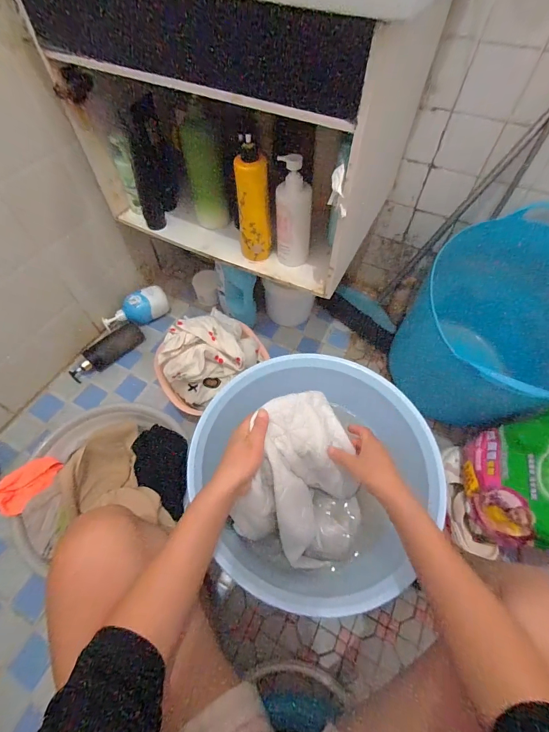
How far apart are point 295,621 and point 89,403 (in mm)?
743

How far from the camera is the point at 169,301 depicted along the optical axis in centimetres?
106.2

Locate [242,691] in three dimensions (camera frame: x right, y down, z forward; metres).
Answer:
(-0.039, 0.403, 0.404)

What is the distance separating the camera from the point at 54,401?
0.888 m

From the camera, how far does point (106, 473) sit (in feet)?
2.168

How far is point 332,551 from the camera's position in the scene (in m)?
0.536

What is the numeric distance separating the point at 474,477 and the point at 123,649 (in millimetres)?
686

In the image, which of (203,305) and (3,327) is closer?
(3,327)

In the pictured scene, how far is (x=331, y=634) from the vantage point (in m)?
0.656

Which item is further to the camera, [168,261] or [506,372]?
[168,261]

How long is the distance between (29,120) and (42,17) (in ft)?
0.648

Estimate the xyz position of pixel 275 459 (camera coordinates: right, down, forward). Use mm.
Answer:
(1, 130, 451)

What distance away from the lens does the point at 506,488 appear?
0.626 metres

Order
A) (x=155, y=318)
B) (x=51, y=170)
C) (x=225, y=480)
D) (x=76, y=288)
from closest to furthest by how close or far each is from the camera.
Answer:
(x=225, y=480) < (x=51, y=170) < (x=76, y=288) < (x=155, y=318)

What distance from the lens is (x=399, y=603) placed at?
0.677 m

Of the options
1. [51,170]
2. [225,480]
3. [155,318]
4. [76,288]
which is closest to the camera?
[225,480]

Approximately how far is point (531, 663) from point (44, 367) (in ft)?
3.550

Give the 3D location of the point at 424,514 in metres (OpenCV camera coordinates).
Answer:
(0.170, 0.169, 0.370)

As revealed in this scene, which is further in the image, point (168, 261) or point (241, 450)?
point (168, 261)

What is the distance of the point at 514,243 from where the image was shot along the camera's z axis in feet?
2.658

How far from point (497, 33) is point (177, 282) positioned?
39.11 inches

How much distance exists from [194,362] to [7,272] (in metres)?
0.482

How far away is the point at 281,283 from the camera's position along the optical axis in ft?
2.283
